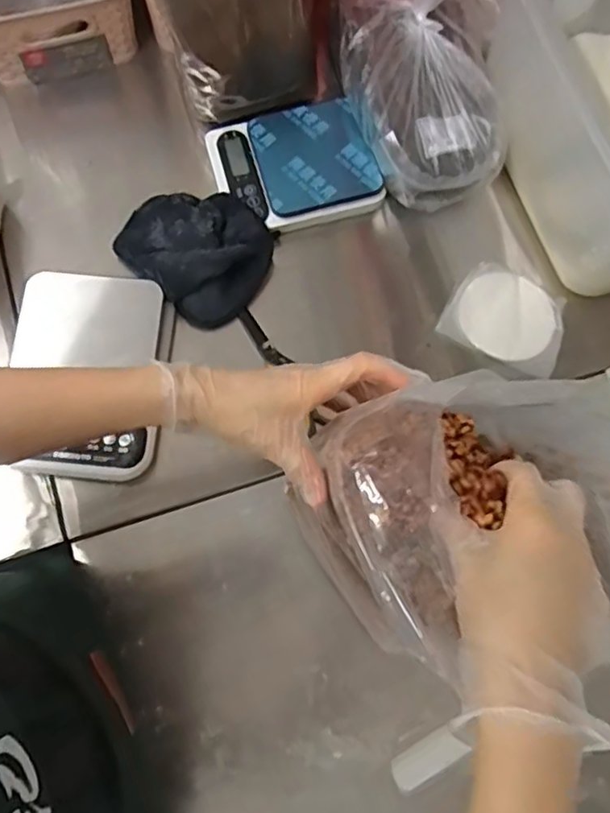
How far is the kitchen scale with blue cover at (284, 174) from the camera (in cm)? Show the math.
Endpoints: (217, 188), (370, 150)
Physical span ≈ 17.2 cm
Apparent span = sqrt((370 - 217)^2 + (188 - 150)^2) = 158 px
Focal length ≈ 630 px
Depth = focal length * physical span / apparent span = 630 * 17.2 / 158 = 68.6 cm
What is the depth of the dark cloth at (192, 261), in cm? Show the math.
Endpoints: (146, 200), (255, 298)
Physical span ≈ 15.2 cm
Apparent span = sqrt((255 - 146)^2 + (298 - 200)^2) = 147 px
Depth = focal length * physical span / apparent span = 630 * 15.2 / 147 = 65.1 cm
